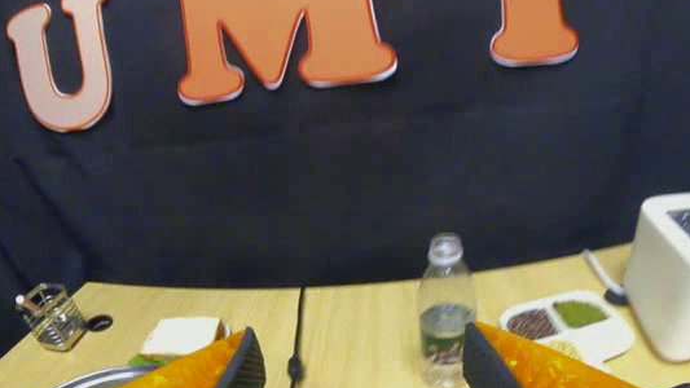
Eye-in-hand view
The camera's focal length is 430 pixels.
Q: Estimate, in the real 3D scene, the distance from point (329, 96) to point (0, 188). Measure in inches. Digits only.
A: 32.0
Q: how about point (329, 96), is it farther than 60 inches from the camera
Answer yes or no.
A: No.
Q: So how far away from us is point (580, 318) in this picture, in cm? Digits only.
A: 46.1
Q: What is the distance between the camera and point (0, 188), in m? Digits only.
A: 0.726
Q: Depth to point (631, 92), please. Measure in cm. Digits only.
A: 59.8
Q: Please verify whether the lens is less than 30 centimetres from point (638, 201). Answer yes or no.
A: No.
